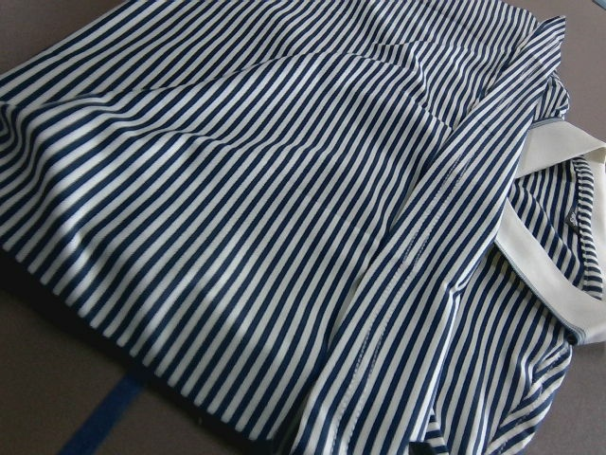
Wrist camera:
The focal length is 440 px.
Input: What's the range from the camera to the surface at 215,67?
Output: 10.5 inches
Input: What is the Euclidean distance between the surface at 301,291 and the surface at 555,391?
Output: 5.7 inches
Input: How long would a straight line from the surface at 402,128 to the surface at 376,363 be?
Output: 6.2 inches
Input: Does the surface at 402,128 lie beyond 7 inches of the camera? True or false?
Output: True
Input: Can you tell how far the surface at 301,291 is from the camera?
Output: 8.1 inches
